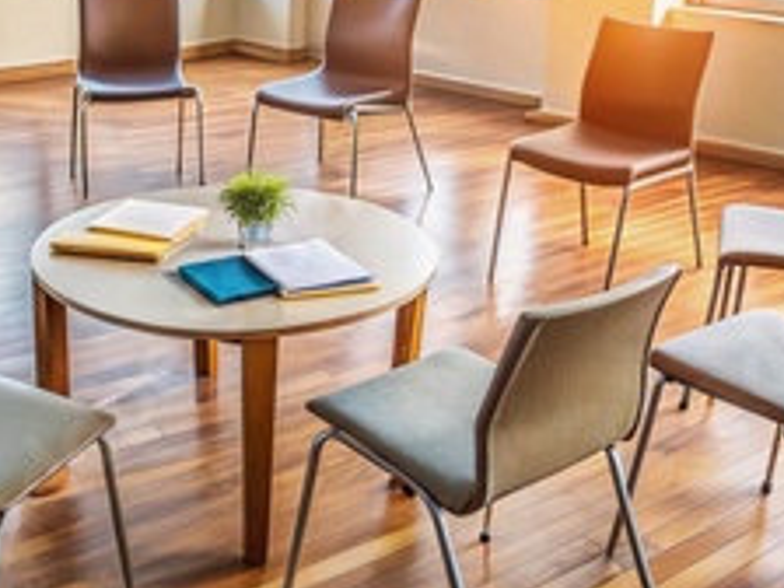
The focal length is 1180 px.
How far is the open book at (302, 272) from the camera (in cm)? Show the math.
Edges: (244, 255), (377, 286)
Actual span: about 29.1 cm
Span in the image = sqrt((377 - 244)^2 + (286 - 255)^2) = 137 px
Distance from the camera = focal length * actual span / span in the image = 1180 * 29.1 / 137 = 250.6 cm
